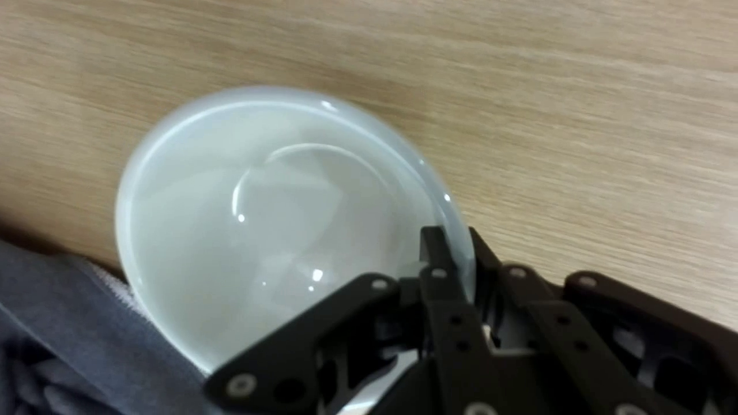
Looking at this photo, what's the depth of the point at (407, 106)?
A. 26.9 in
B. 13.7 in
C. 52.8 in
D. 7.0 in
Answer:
D
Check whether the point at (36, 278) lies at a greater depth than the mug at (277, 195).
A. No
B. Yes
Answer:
B
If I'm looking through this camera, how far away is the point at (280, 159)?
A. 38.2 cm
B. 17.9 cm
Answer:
B
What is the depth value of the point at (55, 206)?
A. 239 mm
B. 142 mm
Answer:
A
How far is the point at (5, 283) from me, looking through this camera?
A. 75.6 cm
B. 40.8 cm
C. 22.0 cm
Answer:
C
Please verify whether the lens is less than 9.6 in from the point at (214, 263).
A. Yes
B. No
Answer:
A
